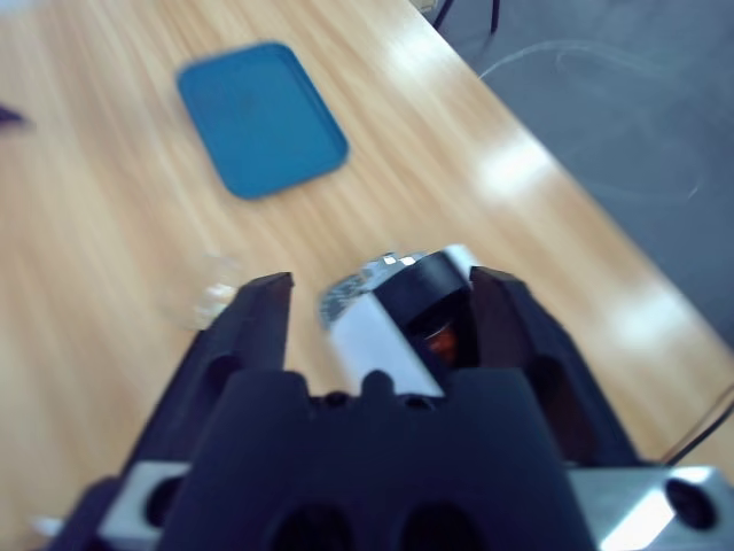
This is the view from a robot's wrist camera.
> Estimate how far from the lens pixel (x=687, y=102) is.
The depth is 1731 millimeters.
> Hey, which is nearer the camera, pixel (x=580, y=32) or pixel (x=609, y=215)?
Pixel (x=609, y=215), by the look of it.
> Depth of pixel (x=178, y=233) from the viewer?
That's 402 millimeters.
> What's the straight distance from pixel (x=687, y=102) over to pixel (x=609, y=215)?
Close to 993 millimeters.
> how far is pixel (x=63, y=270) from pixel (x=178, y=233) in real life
Best guess: 128 millimeters.
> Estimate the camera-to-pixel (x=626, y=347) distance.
Close to 408 millimeters.
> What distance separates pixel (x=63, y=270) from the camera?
It's roughly 377 millimeters from the lens.
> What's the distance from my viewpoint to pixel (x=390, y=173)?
About 460 millimeters from the camera.
